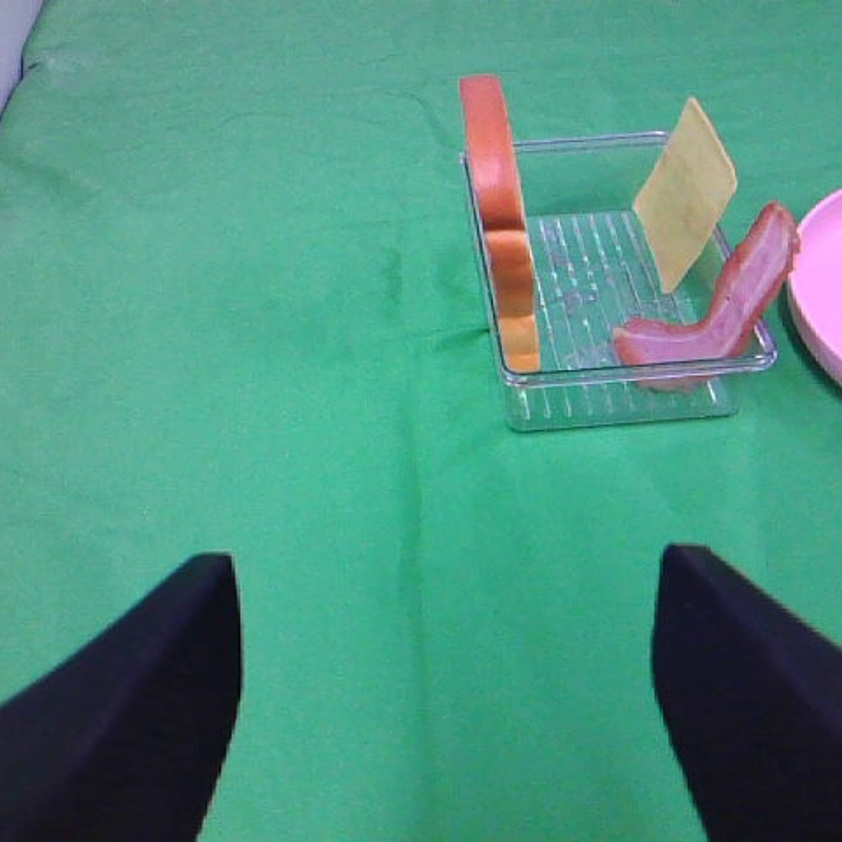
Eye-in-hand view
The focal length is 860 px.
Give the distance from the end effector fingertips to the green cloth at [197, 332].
~40.4 centimeters

